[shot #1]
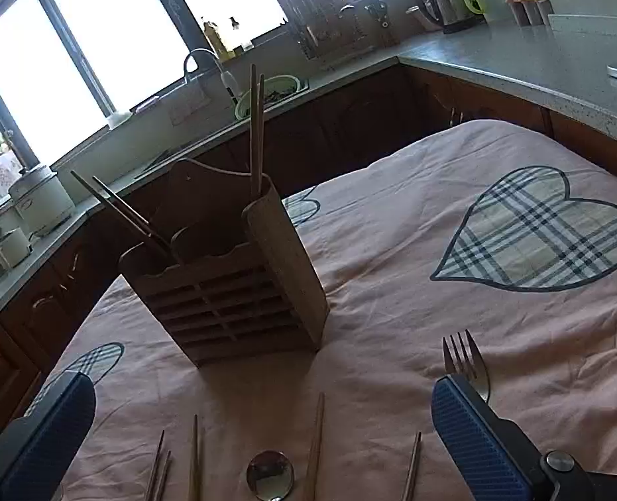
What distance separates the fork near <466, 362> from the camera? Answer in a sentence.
The range from the camera to the fork near <466, 362> is 0.25 m.

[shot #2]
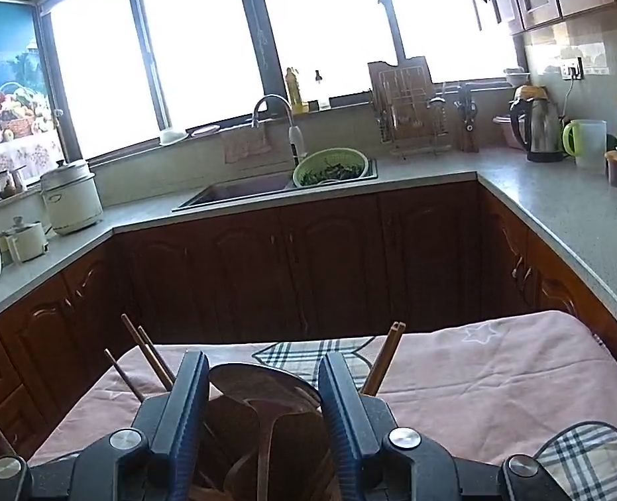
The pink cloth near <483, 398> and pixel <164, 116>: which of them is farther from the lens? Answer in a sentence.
Ranking the pink cloth near <483, 398> and pixel <164, 116> by depth, the farther comes out as pixel <164, 116>.

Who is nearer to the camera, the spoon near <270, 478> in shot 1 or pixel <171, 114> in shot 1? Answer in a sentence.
Between the spoon near <270, 478> in shot 1 and pixel <171, 114> in shot 1, the one that comes first in depth is the spoon near <270, 478> in shot 1.

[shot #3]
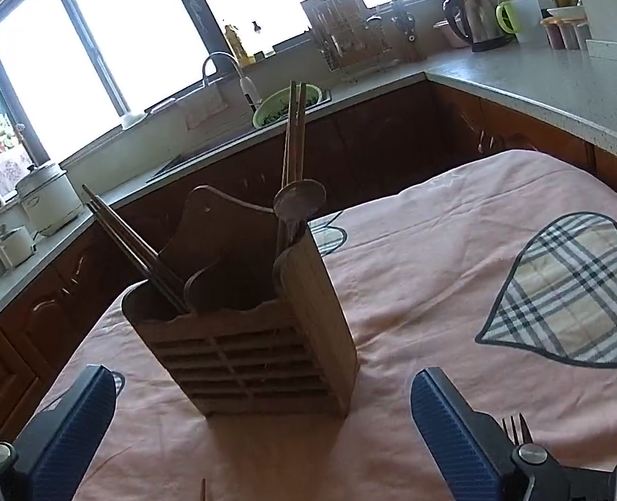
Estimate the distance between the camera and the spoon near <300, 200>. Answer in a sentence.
In camera coordinates, the spoon near <300, 200> has a depth of 0.25 m.

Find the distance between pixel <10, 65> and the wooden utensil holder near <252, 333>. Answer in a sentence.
The real-world distance between pixel <10, 65> and the wooden utensil holder near <252, 333> is approximately 2.85 m.

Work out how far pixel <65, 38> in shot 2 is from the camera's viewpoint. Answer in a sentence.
The z-distance from the camera to pixel <65, 38> in shot 2 is 2.04 m.

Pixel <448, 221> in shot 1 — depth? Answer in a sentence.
From the lens, pixel <448, 221> in shot 1 is about 0.40 m away.

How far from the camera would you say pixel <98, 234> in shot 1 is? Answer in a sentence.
The camera is separated from pixel <98, 234> in shot 1 by 1.68 m.

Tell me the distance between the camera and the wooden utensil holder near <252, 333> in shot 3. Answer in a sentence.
Seen from the camera, the wooden utensil holder near <252, 333> in shot 3 lies at a depth of 0.26 m.

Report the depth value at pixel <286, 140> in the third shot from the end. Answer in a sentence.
Measured from the camera, pixel <286, 140> in the third shot from the end is 1.46 m away.

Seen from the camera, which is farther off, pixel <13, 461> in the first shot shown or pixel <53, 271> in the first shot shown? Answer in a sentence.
Between pixel <13, 461> in the first shot shown and pixel <53, 271> in the first shot shown, the greater distance from the camera belongs to pixel <53, 271> in the first shot shown.

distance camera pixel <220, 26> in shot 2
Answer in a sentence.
The range from the camera to pixel <220, 26> in shot 2 is 2.15 m.

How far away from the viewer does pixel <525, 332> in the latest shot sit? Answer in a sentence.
From the lens, pixel <525, 332> in the latest shot is about 0.27 m away.

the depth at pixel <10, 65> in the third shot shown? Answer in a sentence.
The image puts pixel <10, 65> in the third shot shown at a depth of 1.95 m.

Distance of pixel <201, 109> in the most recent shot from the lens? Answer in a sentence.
The scene depth at pixel <201, 109> in the most recent shot is 2.05 m.

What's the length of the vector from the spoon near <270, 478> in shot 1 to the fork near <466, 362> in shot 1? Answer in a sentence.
From the spoon near <270, 478> in shot 1 to the fork near <466, 362> in shot 1 it is 0.15 m.

